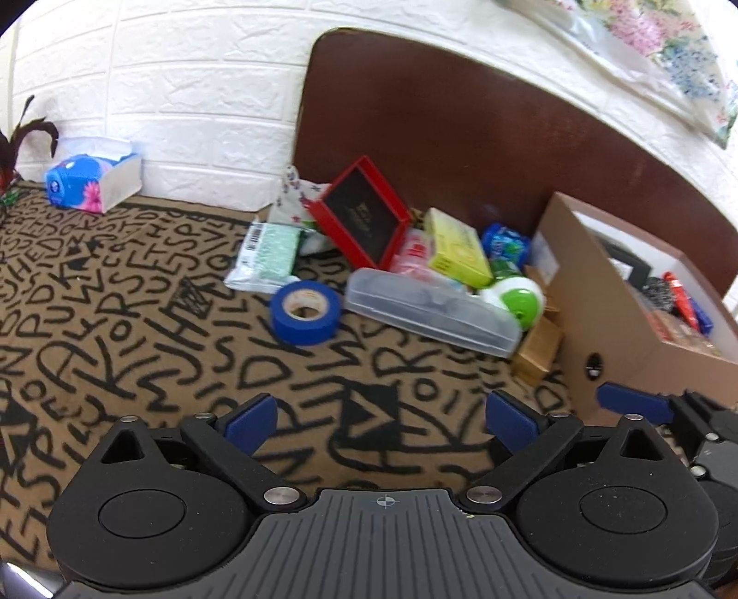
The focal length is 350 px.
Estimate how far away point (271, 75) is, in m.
0.33
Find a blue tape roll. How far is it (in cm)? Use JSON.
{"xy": [306, 329], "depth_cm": 25.8}
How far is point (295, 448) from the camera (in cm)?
20.2
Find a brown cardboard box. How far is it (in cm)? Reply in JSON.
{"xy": [611, 340], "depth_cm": 25.4}
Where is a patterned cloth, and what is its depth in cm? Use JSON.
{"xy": [119, 313], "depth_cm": 23.5}
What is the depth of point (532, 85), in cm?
31.7
